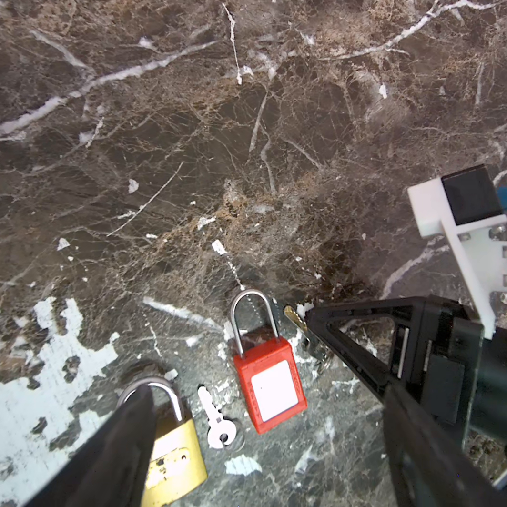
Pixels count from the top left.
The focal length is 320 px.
In the camera image, the brass padlock at (178, 474) is absent from which side of the red padlock at (267, 367): right or left?
a) right
b) left
Answer: a
Suppose the brass padlock at (178, 474) were carried across to the other side of the gripper. Would the gripper then be to the left of it, as the camera sees it?
a) no
b) yes
Answer: b
